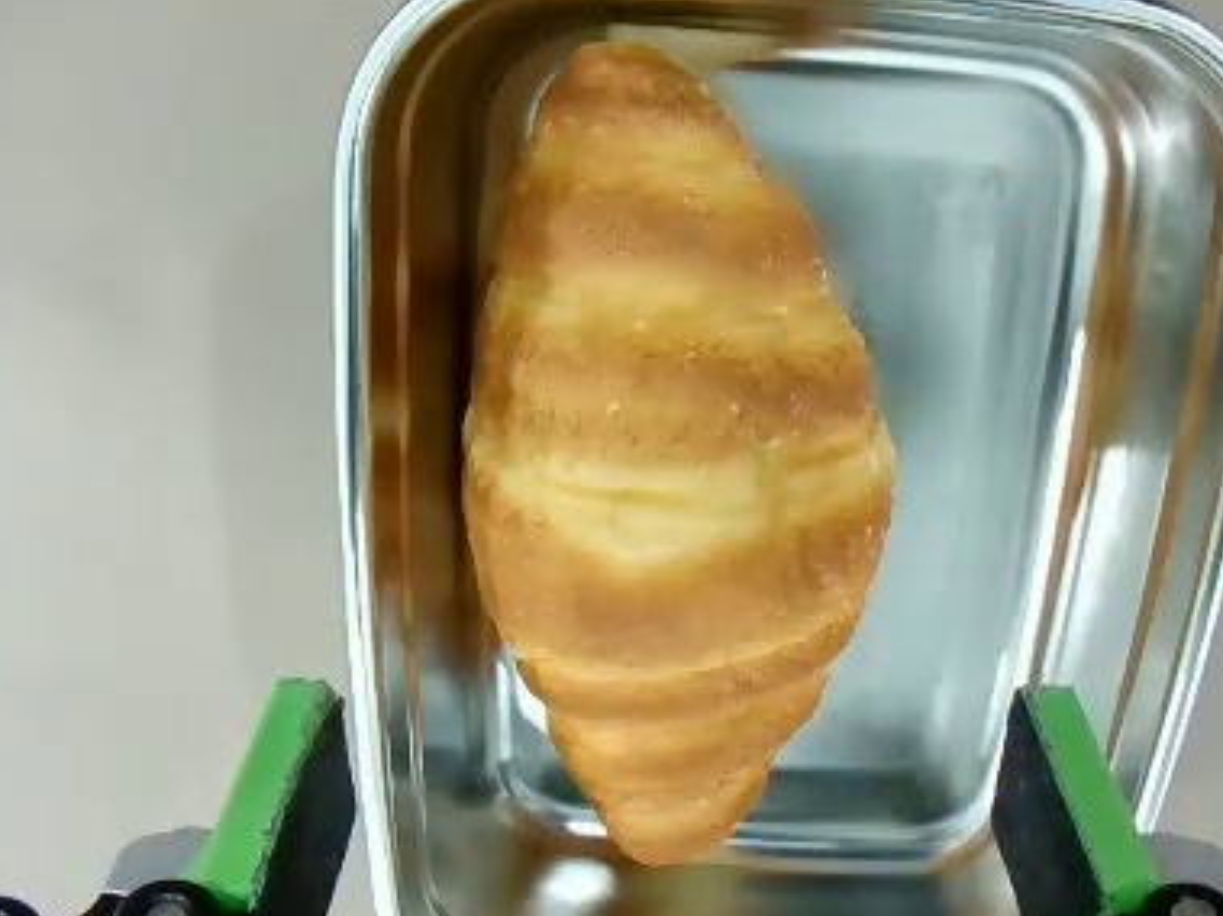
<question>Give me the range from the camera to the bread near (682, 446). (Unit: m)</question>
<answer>0.164 m.</answer>
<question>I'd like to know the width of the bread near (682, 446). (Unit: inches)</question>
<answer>2.6 in.</answer>
